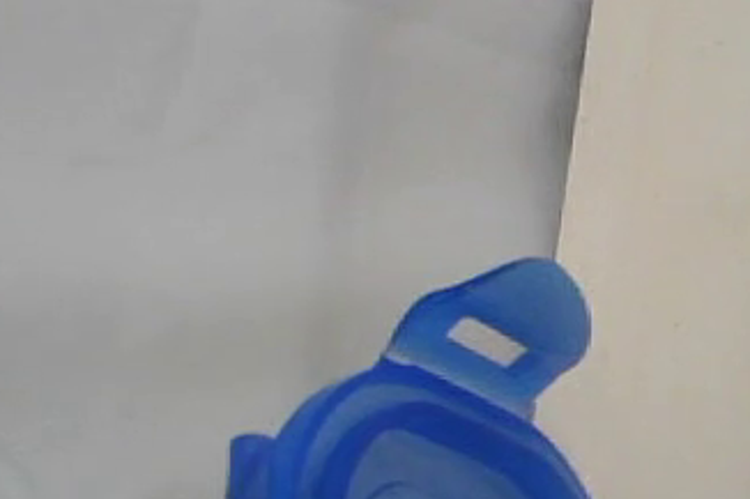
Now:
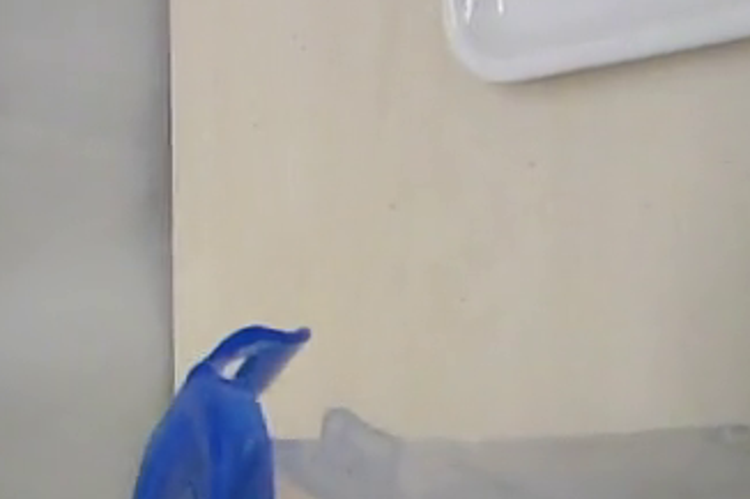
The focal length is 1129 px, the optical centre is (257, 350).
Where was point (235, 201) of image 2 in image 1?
[660, 137]
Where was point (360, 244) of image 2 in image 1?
out of view
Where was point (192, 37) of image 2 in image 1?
out of view
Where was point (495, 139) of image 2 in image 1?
out of view
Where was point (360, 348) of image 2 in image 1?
out of view
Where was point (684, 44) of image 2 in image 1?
out of view
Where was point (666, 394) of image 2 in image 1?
out of view
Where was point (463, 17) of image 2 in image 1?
out of view
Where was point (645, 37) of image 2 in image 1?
out of view
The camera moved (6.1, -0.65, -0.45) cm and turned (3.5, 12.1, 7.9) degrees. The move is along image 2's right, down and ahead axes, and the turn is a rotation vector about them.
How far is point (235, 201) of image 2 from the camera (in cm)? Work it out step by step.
Match in image 1: (660, 137)
Lens distortion: small
Without the rotation = (660, 137) rotated by (-3.5, -12.1, -7.9) degrees = (378, 182)
Parallax in x = 378 - 235 = 143 px
Pixels from centre = 378 - 257 = 121 px
Depth = (focal length × move right - pixels from centre × move ahead) / parallax = (1129 × 6.1 - 121 × (-0.45)) / 143 = (6886.9 - (-54.45)) / 143 = 6941.35 / 143 = 48.5 cm
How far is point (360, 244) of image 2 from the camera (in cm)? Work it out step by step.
Match in image 1: out of view, so can't triangulate
Depth by eye ≈ 41.8 cm
